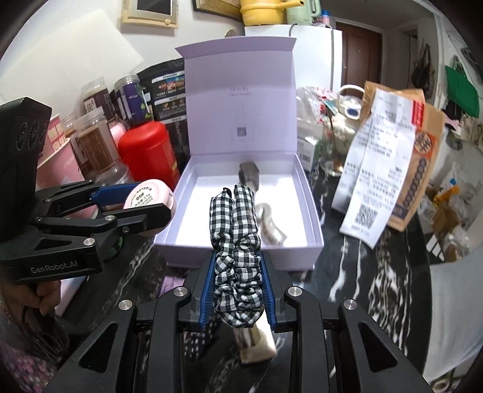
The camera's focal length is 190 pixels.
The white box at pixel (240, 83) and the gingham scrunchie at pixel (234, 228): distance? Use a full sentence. The straight-line distance between the white box at pixel (240, 83) and the gingham scrunchie at pixel (234, 228) is 31.5 cm.
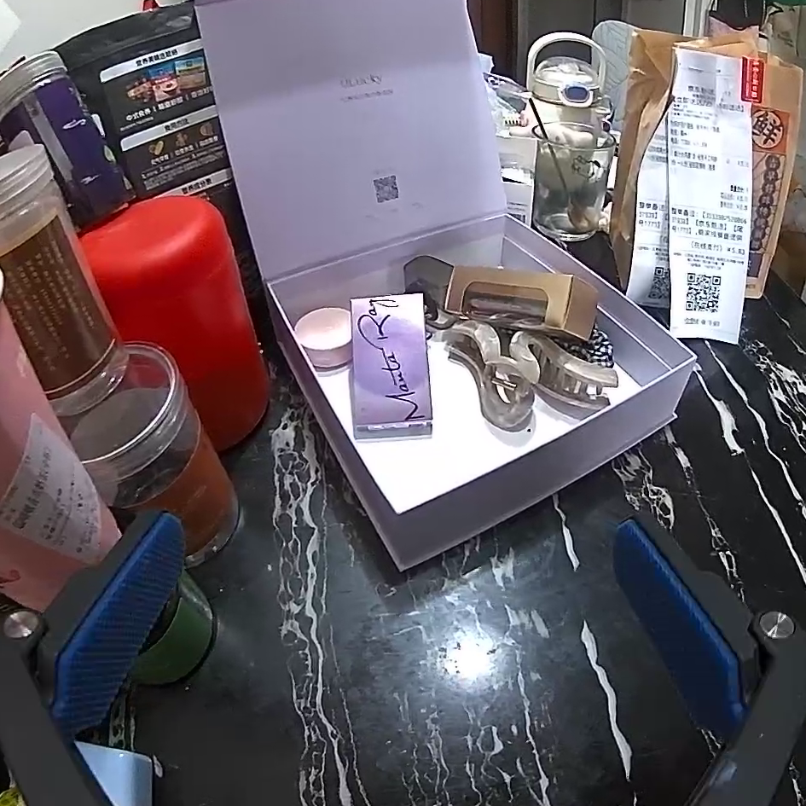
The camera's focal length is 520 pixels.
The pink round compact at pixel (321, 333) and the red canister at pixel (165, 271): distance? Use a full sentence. The straight-line distance between the pink round compact at pixel (321, 333) and the red canister at pixel (165, 271) is 15.4 cm.
